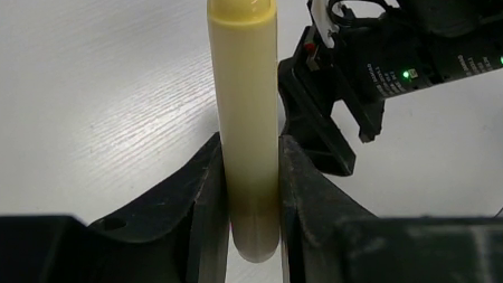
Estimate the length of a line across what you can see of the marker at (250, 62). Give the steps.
Real size ≈ 1.5 cm
Endpoints: (213, 64), (278, 62)
Apparent size = √((278 - 213)² + (64 - 62)²) = 65 px
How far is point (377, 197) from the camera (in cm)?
43.8
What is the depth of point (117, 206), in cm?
36.1
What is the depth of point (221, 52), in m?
0.094
